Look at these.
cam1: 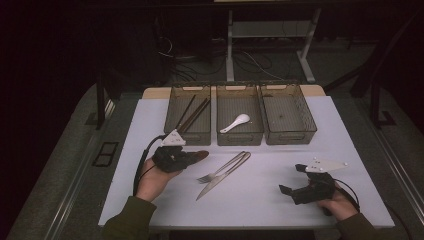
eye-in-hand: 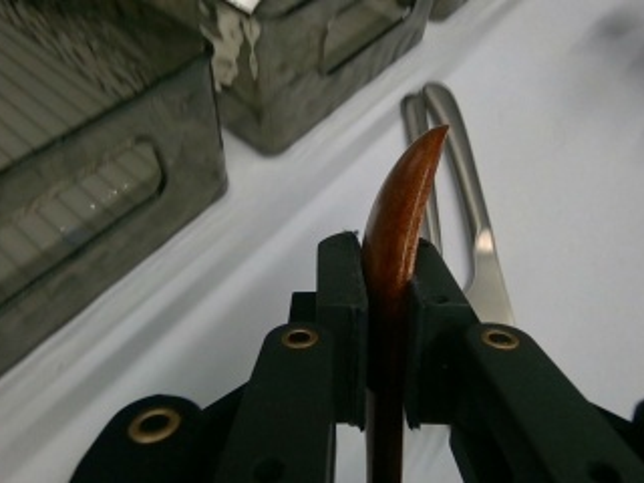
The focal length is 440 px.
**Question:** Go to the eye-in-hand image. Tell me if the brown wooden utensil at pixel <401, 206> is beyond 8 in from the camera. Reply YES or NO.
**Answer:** NO

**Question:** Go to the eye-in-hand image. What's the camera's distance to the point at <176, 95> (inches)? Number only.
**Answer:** 5.8

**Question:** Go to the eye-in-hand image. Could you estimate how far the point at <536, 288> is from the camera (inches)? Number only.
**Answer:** 7.9

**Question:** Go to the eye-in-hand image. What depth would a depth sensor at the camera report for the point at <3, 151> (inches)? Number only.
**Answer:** 8.5

